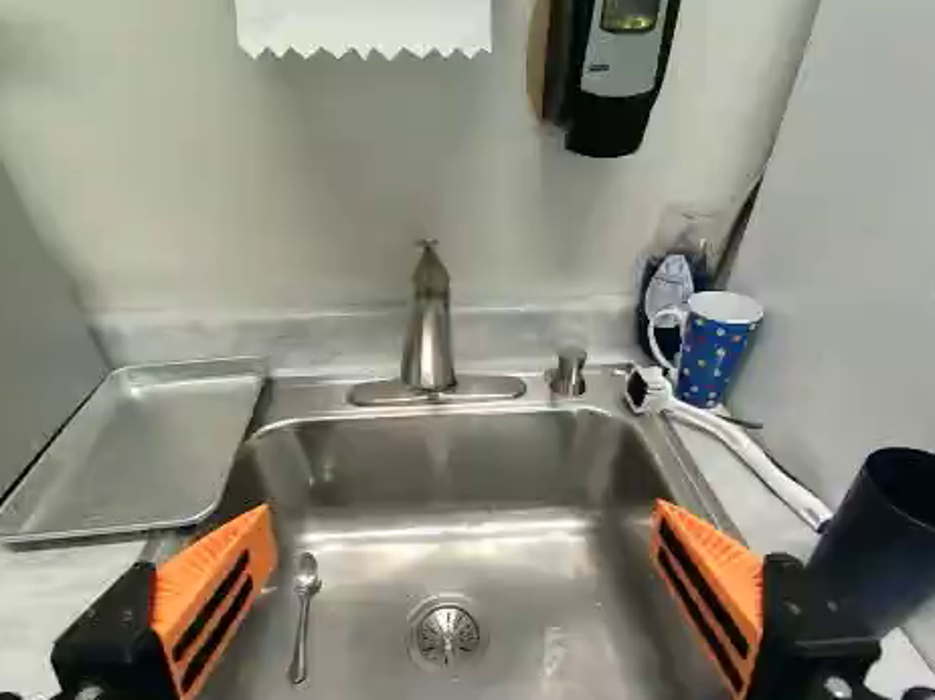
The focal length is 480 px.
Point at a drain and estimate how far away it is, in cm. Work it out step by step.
Position in the image: (446, 638)
Edge pixels: (412, 629), (481, 643)
Size in pixels = sqrt((481 - 412)^2 + (643 - 629)^2) = 70 px
Physical size ≈ 9.5 cm
Depth = focal length * physical size / size in pixels = 480 * 9.5 / 70 = 65.1 cm
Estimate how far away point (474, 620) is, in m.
0.66
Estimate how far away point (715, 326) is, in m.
0.59
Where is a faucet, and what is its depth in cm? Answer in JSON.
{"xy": [428, 375], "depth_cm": 65.1}
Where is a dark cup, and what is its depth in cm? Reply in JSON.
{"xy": [909, 531], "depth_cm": 31.8}
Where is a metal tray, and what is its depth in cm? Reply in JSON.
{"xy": [140, 464], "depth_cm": 59.2}
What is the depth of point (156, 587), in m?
0.13
